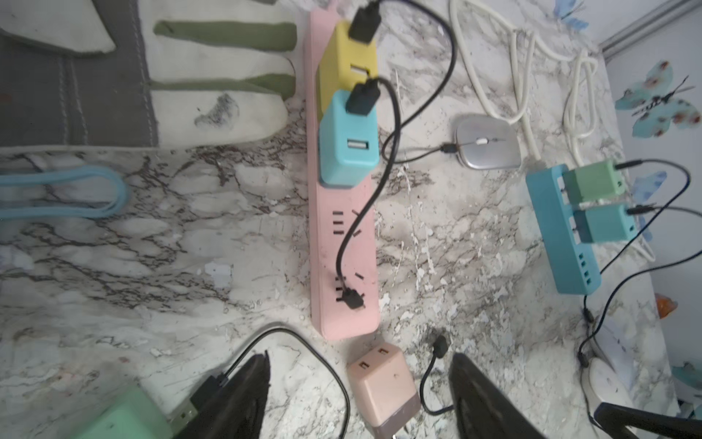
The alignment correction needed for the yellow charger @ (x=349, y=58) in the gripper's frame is 0.1 inches left and 4.1 inches up.
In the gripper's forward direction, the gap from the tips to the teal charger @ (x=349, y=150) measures 2.8 inches.
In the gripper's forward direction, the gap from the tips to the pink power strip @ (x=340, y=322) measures 2.1 inches.
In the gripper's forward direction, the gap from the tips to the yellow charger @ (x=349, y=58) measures 4.0 inches.
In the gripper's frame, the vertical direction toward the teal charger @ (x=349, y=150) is up.
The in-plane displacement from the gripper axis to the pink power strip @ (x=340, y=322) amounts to 0.4 inches left and 1.5 inches down.
